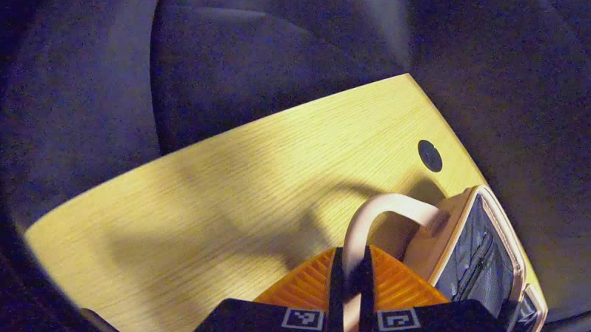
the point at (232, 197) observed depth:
184 millimeters
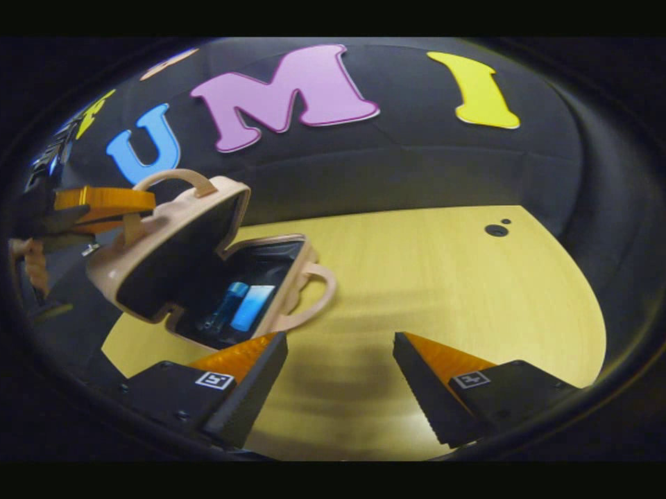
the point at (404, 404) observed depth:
161 millimeters
